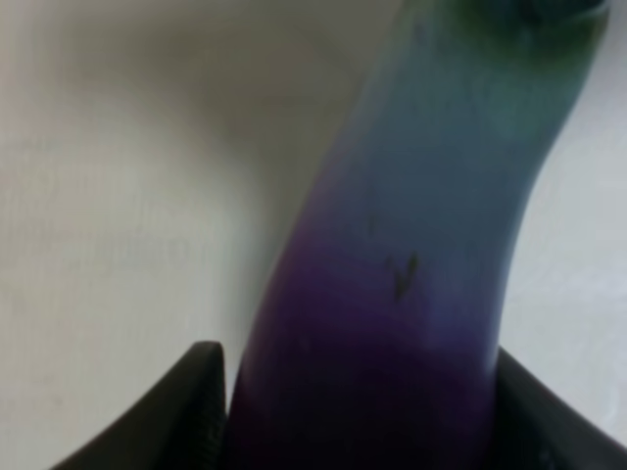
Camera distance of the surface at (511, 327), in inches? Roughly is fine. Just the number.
7

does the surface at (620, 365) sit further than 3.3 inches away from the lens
yes

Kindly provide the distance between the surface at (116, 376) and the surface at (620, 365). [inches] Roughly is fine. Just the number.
6

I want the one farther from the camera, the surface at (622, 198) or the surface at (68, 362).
surface at (68, 362)

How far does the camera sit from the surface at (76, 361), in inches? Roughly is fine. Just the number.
8

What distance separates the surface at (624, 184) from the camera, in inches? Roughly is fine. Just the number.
6

